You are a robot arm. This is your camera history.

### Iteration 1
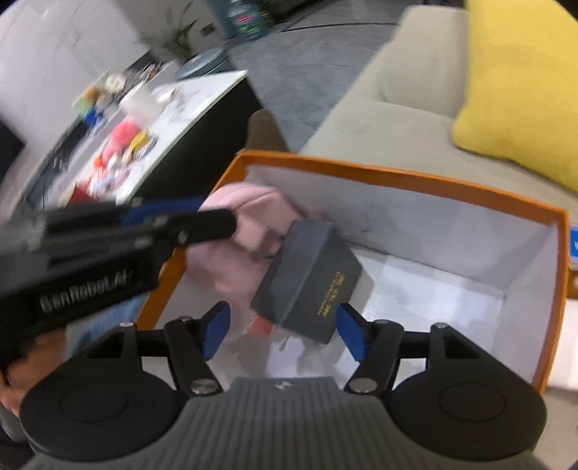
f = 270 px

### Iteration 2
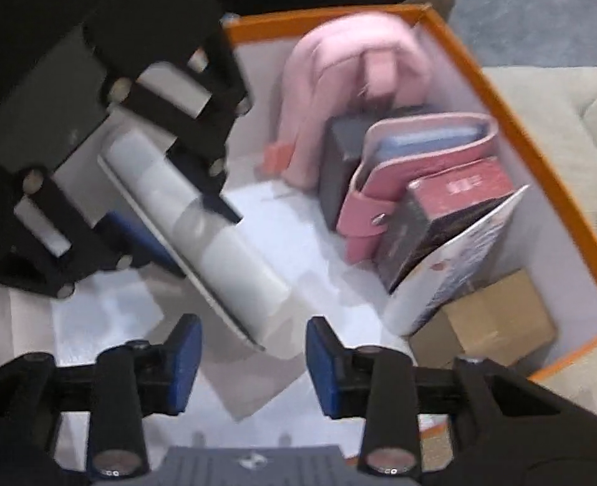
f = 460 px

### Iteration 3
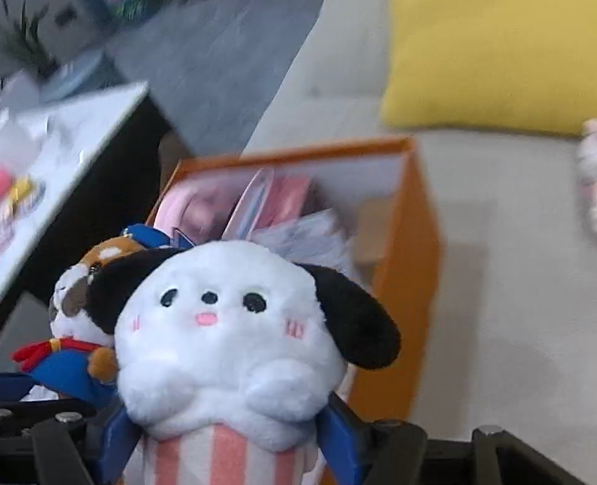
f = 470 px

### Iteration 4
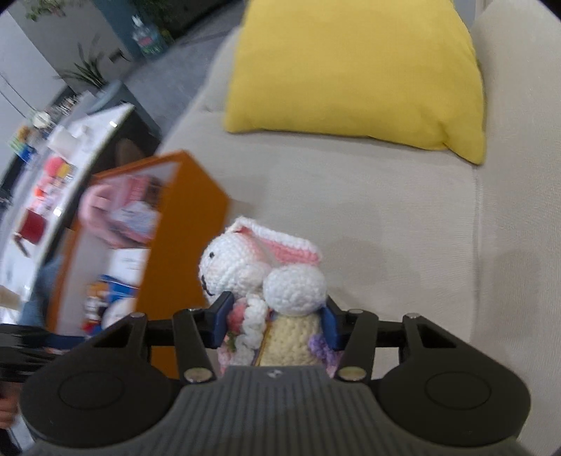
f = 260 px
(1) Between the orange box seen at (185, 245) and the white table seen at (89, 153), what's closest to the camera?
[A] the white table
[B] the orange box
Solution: B
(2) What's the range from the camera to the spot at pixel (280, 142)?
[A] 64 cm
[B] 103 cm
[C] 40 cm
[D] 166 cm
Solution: C
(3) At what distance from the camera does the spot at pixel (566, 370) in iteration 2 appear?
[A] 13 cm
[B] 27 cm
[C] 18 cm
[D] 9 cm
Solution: B
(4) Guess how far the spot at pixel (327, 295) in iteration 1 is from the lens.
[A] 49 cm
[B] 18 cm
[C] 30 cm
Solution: B
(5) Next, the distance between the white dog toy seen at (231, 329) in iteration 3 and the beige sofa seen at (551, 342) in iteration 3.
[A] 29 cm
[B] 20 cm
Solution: A
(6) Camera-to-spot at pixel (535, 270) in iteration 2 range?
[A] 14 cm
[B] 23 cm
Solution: B
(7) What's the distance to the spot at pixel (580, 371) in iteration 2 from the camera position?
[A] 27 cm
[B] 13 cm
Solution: A
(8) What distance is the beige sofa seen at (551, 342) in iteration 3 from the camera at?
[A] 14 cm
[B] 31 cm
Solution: B
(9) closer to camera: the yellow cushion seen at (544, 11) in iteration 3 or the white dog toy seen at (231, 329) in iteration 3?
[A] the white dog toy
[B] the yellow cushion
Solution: A
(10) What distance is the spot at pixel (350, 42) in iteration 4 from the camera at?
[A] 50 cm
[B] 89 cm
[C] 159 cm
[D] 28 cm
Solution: D
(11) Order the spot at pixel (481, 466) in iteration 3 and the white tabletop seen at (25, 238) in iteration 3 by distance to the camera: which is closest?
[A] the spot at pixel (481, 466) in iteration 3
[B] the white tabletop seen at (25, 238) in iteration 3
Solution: A
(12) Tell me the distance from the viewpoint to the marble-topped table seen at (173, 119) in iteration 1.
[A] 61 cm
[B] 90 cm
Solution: A
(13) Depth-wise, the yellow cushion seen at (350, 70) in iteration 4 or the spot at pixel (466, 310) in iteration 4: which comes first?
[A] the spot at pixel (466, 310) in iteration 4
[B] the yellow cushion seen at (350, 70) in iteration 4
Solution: A
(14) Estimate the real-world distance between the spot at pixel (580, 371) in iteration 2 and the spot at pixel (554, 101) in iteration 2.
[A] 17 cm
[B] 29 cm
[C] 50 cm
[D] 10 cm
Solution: B
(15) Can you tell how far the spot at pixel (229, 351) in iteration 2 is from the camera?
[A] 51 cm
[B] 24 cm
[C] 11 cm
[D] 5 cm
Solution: B
